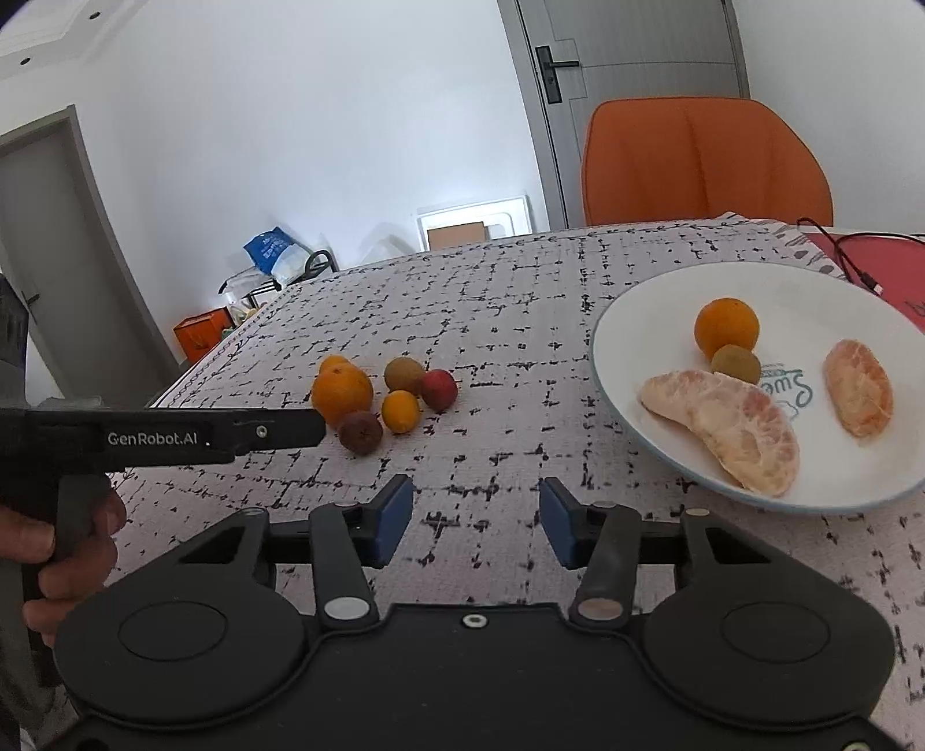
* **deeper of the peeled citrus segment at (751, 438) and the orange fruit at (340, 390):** the orange fruit
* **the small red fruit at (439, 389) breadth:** 1.0 inches
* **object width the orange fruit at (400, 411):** 0.9 inches
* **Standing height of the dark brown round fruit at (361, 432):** 0.8 inches
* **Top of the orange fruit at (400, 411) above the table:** 0.7 inches
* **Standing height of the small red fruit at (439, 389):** 0.7 inches
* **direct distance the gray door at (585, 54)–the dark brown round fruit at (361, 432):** 64.2 inches
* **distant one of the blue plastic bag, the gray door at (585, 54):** the blue plastic bag
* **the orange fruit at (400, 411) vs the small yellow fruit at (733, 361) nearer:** the small yellow fruit
